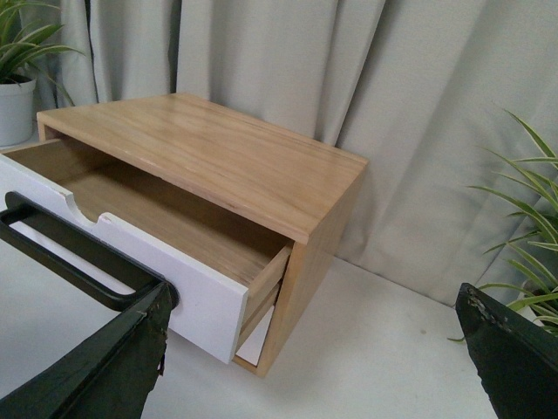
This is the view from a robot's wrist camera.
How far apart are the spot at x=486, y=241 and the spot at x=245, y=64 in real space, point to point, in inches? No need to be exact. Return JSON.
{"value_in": 18}
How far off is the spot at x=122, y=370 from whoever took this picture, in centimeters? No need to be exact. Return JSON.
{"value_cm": 8}
